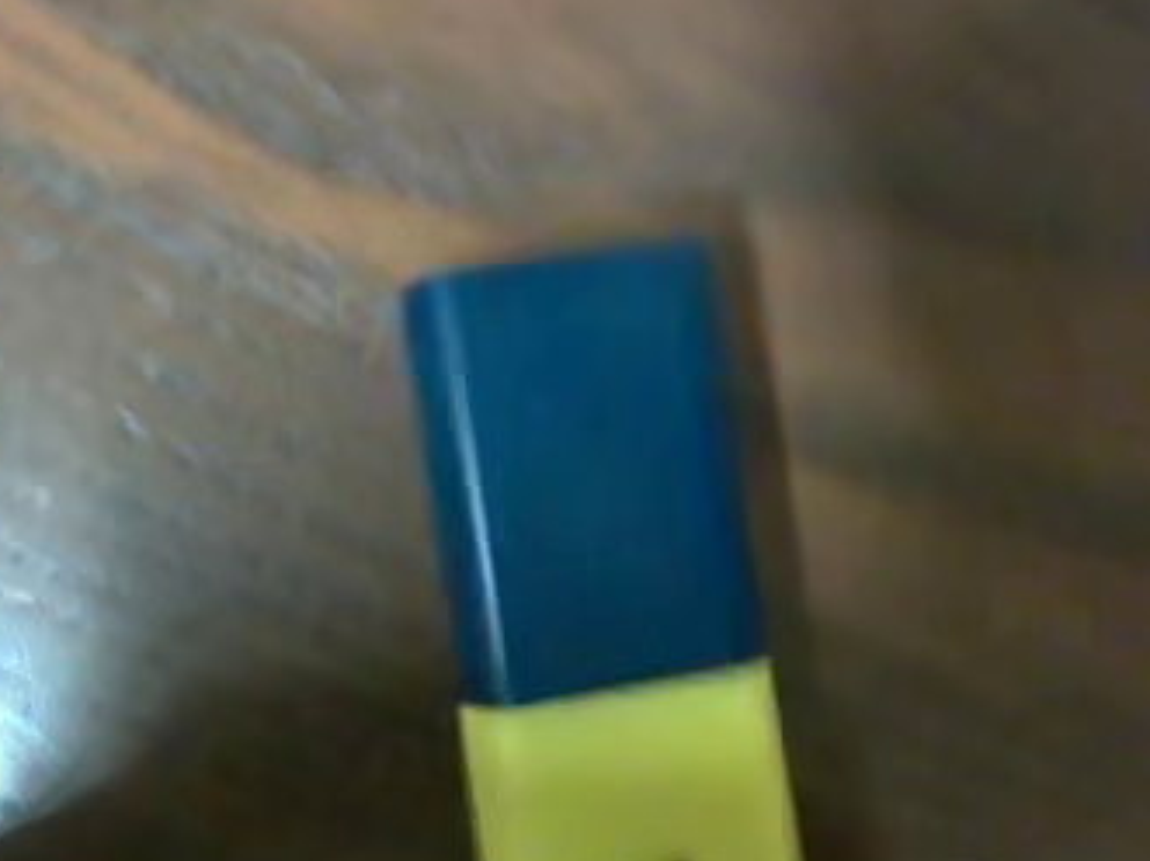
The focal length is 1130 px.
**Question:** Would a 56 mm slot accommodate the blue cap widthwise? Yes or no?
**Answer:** Yes

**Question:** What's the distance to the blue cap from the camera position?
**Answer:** 86 mm

